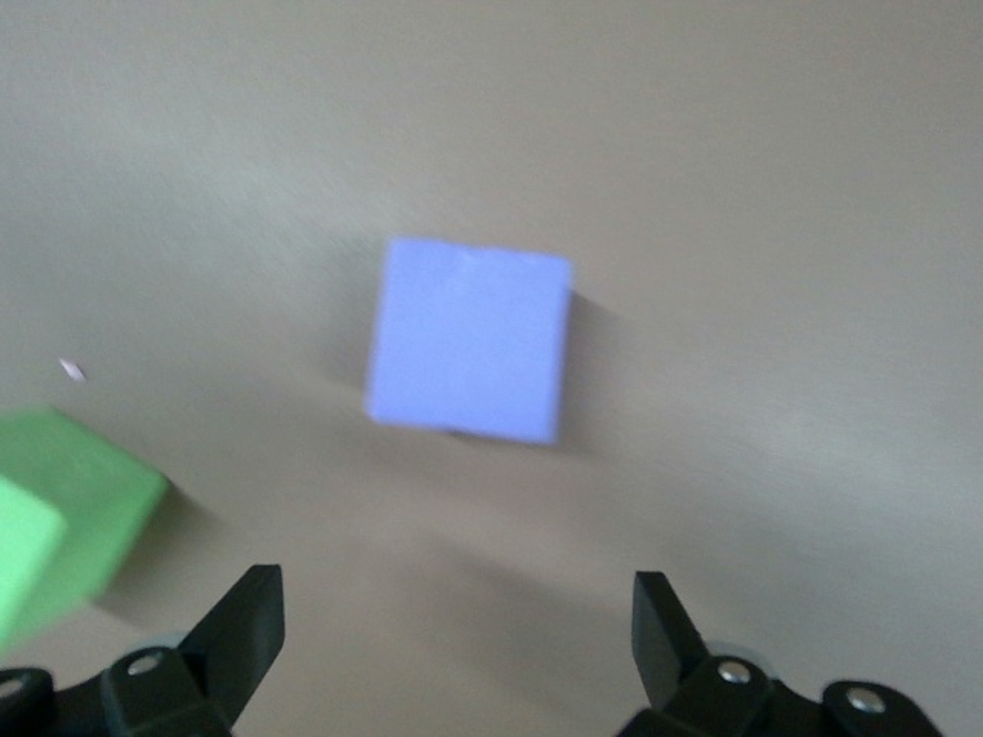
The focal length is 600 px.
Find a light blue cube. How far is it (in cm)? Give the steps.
Location: (472, 318)
Endpoints: (377, 328), (563, 351)
Span in pixels = √((563 − 377)² + (351 − 328)²) = 187 px
Real span ≈ 6.0 cm
Distance = focal length × real span / span in pixels = 600 × 6.0 / 187 = 19.3 cm
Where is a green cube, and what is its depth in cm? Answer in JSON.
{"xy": [77, 498], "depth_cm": 20.6}
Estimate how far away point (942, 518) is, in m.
0.250
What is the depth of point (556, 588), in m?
0.253
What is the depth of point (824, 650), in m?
0.253
